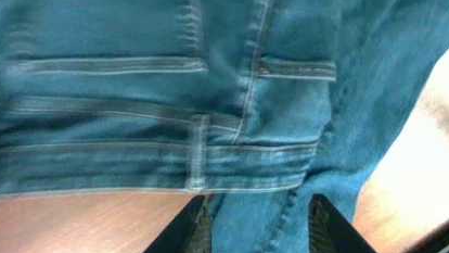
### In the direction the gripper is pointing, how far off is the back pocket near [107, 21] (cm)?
Still 20.6 cm.

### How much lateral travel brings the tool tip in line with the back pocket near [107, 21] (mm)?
From here, 124 mm to the left.

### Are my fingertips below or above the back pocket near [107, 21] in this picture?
In the picture, the fingertips are below the back pocket near [107, 21].

